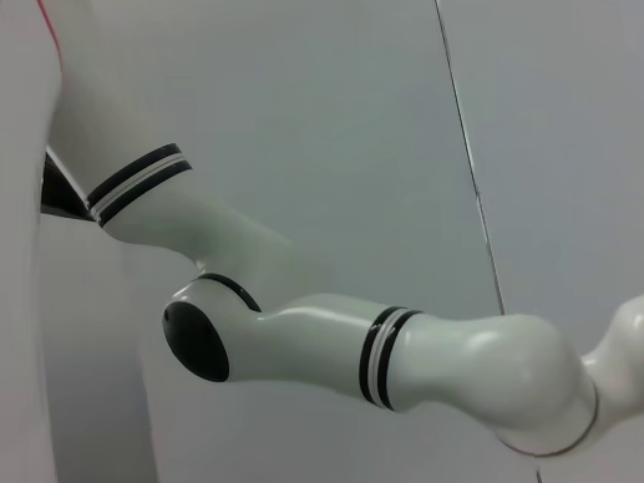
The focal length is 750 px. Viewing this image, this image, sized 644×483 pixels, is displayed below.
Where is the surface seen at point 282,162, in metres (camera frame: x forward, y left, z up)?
(0.831, 0.044, 0.087)

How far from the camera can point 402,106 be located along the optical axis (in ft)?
2.710

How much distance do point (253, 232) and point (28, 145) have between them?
0.181 meters

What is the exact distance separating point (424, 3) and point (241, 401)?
1.567 ft

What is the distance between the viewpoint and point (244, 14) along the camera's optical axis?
852 millimetres

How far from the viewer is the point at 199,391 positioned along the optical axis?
0.810 m

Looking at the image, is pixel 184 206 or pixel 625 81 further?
pixel 625 81

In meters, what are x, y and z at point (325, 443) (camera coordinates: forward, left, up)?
(0.797, -0.004, -0.215)

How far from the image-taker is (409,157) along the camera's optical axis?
2.689ft

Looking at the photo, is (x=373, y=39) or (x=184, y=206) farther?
(x=373, y=39)

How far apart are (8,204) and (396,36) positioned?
60.7cm

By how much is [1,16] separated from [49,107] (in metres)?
0.048

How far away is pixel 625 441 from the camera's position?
2.524 ft

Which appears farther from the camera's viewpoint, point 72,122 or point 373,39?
point 373,39

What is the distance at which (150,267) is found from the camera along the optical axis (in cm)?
83.0

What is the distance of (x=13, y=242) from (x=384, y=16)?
2.033ft

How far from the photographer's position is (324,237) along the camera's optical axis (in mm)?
819

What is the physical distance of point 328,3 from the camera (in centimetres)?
84.4

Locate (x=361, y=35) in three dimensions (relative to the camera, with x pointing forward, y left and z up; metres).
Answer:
(0.838, -0.044, 0.227)

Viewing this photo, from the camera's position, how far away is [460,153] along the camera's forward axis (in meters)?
0.815

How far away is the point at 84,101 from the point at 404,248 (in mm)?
451
